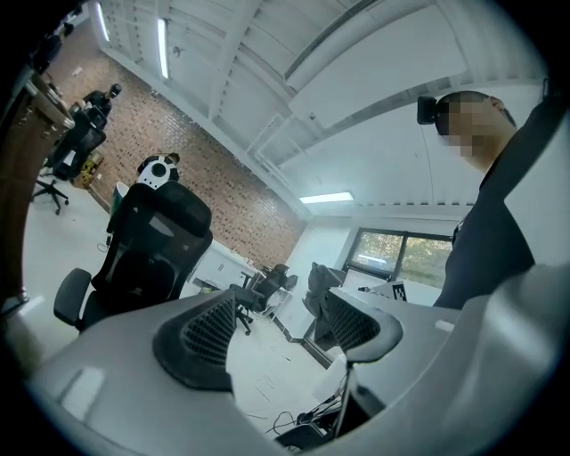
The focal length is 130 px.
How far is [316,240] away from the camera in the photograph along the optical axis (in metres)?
3.303

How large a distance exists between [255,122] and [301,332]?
4.132 m

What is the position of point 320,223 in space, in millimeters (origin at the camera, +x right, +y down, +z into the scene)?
(926, -96, 3565)

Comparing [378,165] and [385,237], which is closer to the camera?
[378,165]

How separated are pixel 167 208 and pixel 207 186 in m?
2.293

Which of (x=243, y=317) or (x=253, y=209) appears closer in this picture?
(x=243, y=317)

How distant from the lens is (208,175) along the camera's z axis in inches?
96.47

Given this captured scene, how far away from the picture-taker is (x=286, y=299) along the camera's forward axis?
276.5 centimetres

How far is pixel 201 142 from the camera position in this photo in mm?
2277

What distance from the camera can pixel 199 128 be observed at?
220.7 cm

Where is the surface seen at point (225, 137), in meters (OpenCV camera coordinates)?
(-1.323, -1.987, 2.502)

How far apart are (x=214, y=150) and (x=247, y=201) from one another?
4.433 feet

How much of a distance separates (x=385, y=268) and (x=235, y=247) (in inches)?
119.84

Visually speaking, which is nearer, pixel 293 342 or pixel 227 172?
pixel 293 342

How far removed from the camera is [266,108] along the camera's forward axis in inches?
68.60

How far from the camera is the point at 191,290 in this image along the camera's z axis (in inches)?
72.70

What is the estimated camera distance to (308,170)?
2596mm
